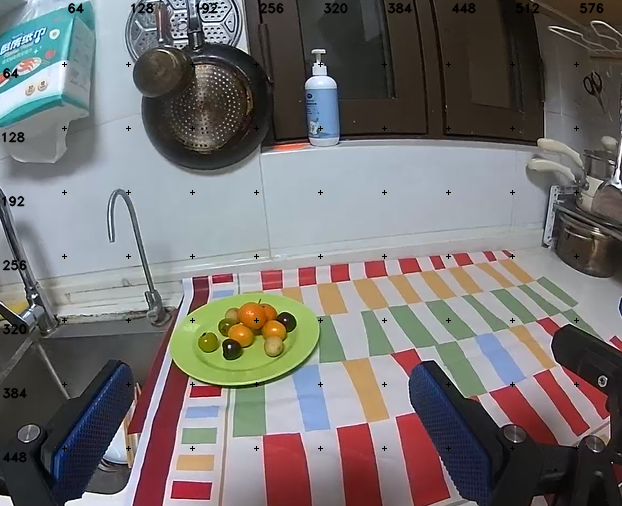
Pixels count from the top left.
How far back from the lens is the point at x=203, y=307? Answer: Approximately 544 mm
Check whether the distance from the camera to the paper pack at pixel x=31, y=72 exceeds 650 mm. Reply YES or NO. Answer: NO
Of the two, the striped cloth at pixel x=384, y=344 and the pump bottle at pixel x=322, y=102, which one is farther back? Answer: The pump bottle
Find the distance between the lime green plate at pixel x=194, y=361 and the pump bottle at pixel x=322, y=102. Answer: Approximately 486 mm
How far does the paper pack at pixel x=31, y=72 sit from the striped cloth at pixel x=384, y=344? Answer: Approximately 718 mm
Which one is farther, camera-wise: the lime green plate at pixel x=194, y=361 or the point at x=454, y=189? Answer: The point at x=454, y=189
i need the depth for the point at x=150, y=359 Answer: Approximately 474 mm
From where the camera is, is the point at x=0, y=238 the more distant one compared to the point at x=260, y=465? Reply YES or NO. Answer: YES
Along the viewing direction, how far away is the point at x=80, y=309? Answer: Approximately 585 mm
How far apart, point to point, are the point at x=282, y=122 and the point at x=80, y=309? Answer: Approximately 582 mm
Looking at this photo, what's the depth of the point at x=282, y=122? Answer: Approximately 634 mm
